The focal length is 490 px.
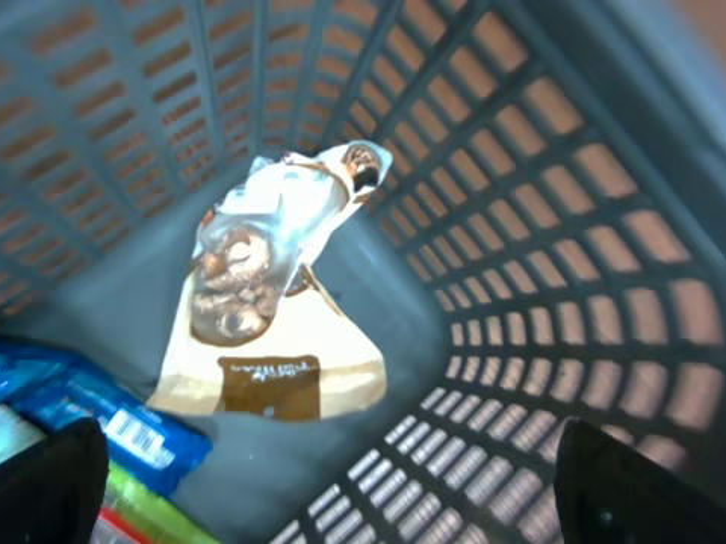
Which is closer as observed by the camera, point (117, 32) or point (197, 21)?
point (117, 32)

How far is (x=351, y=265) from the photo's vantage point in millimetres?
390

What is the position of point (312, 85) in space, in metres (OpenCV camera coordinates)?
(-0.032, -0.117, 0.306)

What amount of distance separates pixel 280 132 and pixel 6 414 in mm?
254

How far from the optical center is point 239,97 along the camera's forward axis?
290 millimetres

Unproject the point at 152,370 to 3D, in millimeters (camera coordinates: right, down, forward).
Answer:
(-152, 71, 341)

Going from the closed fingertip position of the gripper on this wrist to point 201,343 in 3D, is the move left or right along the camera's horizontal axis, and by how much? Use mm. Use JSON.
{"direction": "left", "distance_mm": 91}

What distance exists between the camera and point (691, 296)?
0.21 meters

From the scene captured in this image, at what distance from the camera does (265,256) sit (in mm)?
302

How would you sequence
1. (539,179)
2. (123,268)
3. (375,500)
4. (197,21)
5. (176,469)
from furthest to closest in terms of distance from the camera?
1. (123,268)
2. (176,469)
3. (375,500)
4. (539,179)
5. (197,21)

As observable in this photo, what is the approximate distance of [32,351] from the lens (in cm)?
30.2

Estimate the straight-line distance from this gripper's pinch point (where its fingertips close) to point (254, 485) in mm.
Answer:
286

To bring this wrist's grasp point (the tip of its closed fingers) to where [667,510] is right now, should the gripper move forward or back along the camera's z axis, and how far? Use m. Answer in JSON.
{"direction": "back", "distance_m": 0.028}

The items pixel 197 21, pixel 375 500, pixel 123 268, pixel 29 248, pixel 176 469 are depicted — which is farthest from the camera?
pixel 123 268

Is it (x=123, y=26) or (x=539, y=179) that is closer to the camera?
(x=123, y=26)

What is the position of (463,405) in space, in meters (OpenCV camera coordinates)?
(0.065, 0.088, 0.328)

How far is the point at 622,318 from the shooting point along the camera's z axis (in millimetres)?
243

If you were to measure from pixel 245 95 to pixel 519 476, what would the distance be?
0.26 m

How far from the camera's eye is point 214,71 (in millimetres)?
253

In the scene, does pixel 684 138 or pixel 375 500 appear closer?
pixel 684 138

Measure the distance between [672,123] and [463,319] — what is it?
20.8 cm

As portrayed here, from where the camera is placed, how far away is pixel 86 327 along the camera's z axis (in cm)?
33.3

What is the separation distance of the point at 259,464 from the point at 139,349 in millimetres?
120

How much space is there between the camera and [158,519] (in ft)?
1.01

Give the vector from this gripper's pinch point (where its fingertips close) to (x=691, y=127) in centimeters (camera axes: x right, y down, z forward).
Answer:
(12.4, -8.5, 8.7)

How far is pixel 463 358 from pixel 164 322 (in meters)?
0.22

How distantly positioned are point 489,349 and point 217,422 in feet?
0.65
